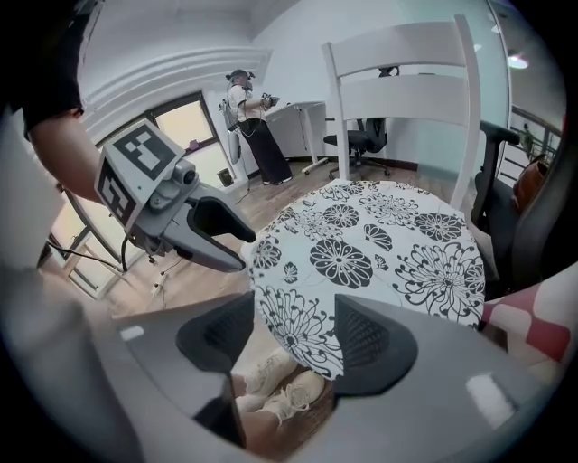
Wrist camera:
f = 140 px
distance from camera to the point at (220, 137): 188.1 centimetres
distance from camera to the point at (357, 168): 153.1 centimetres
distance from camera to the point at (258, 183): 208.6 centimetres
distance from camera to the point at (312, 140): 169.3 centimetres
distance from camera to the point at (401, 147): 116.5 centimetres
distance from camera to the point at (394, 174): 124.8 centimetres
